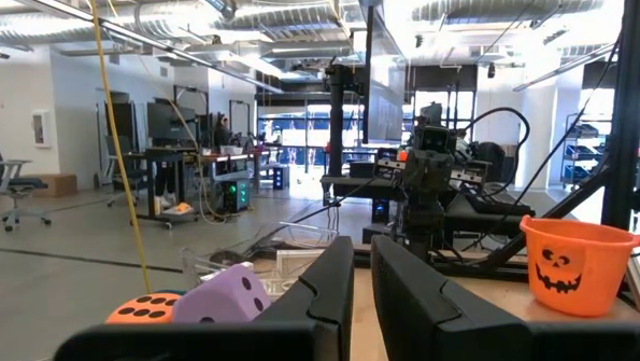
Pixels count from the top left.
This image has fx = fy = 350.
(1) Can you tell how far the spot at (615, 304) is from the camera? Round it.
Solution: 59cm.
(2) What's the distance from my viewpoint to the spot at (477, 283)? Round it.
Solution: 68cm.
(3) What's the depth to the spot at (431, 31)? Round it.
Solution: 483cm.
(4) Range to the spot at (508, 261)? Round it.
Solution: 74cm.
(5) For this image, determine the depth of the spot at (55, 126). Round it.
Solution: 581cm.
